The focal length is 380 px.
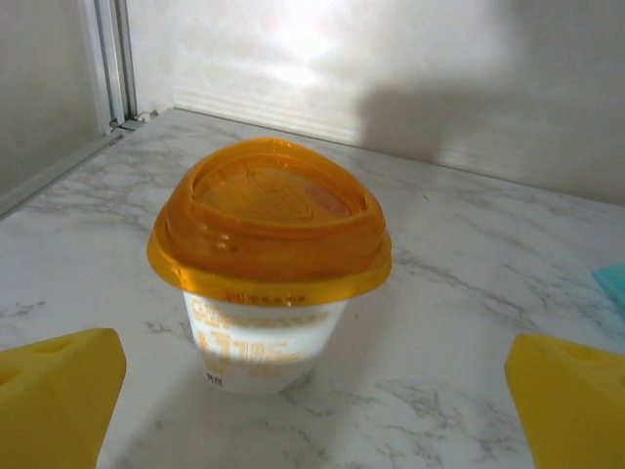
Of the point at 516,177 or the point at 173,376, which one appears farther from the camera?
the point at 516,177

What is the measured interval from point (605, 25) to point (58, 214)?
53.8cm

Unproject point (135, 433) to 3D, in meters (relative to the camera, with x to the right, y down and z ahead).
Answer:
(-0.083, 0.095, 0.179)

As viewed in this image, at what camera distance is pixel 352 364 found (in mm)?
229

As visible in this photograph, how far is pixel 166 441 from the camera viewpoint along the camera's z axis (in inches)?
7.02

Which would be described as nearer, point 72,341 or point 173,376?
point 72,341

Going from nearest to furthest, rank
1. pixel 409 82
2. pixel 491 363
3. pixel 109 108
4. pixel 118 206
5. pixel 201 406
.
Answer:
1. pixel 201 406
2. pixel 491 363
3. pixel 118 206
4. pixel 409 82
5. pixel 109 108

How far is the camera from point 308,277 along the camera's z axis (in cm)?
13.7

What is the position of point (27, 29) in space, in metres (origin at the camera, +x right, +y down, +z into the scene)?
(-0.266, -0.190, 0.356)

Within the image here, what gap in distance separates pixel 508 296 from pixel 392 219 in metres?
0.120

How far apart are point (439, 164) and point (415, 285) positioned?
253 millimetres

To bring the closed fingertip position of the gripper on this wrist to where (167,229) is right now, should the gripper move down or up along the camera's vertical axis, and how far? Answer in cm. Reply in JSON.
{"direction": "up", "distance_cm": 3.1}

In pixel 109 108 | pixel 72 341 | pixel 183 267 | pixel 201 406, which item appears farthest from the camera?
pixel 109 108

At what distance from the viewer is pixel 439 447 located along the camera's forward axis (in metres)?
0.197

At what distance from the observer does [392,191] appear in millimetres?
411

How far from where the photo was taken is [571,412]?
7.1 cm

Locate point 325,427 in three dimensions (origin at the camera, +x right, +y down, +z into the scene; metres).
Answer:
(0.007, 0.100, 0.196)

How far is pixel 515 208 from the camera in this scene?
0.426 metres

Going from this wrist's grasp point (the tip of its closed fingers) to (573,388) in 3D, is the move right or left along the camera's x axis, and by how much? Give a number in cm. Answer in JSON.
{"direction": "right", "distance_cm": 4.8}

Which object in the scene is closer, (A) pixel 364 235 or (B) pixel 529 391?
(B) pixel 529 391

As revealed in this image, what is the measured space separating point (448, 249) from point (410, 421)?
17.6cm

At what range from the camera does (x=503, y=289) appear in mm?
308

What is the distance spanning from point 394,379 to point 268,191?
13.8 cm

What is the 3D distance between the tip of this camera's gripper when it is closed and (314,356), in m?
0.101

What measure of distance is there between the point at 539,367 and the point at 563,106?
45.8 centimetres

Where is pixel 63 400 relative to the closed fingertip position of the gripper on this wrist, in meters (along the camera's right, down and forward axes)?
(-0.049, 0.003, -0.022)

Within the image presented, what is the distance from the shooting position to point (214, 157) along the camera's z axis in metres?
0.164
